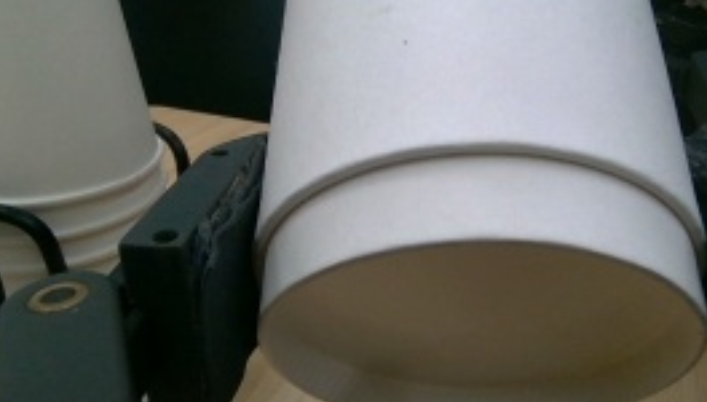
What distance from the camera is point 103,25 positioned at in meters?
0.229

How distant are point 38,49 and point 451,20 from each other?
18.9cm

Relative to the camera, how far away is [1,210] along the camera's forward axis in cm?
22.1

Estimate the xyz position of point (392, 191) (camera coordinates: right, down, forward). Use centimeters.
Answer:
(0.5, -0.1, 6.6)

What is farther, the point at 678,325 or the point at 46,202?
the point at 46,202

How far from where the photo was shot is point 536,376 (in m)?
0.096

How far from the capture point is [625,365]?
0.087m

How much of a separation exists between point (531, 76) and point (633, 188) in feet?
0.060

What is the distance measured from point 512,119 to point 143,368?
0.054 metres

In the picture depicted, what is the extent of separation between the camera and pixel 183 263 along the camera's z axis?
7.2 centimetres

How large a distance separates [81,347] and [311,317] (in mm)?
31

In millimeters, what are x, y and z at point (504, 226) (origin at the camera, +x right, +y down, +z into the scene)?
(16, 3, 61)

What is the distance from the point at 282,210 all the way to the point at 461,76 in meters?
0.029

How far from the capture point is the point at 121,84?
242 millimetres

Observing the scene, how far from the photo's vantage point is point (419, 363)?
97mm

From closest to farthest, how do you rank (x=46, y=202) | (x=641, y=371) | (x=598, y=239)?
(x=598, y=239), (x=641, y=371), (x=46, y=202)

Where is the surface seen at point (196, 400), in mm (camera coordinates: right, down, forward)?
(-20, 26, 79)

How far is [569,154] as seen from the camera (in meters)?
0.065

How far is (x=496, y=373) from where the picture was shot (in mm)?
97

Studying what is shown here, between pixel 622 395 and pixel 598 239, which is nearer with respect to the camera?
pixel 598 239

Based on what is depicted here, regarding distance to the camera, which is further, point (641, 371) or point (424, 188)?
point (641, 371)

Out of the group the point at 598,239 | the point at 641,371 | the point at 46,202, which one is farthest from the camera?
the point at 46,202

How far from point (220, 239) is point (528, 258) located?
0.039 metres
